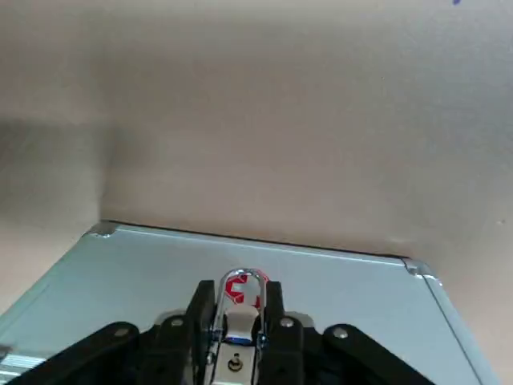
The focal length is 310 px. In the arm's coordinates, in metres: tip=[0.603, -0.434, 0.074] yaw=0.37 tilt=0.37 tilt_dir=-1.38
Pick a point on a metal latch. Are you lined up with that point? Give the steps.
Metal latch: at (239, 308)
Going straight down, the gripper lands at: (241, 297)
Offset right in the picture ≈ -0.001 m
Offset up in the picture ≈ -0.004 m
Picture right, in the arm's axes = (cos(yaw), sin(yaw)) = (cos(0.37), sin(0.37)) = (0.932, 0.362)
Picture up, in the arm's axes = (-sin(yaw), cos(yaw)) = (-0.362, 0.932)
Move = offset right * picture right + offset up * picture up = -0.001 * (0.932, 0.362) + (-0.004) * (-0.362, 0.932) = (0.001, -0.004) m
Goal = tip + move = (0.603, -0.434) + (0.001, -0.004) = (0.604, -0.438) m
Distance to move = sqrt(0.001^2 + (-0.004)^2) = 0.004 m
Lined up (within 0.02 m)? 0.004 < 0.02, so yes
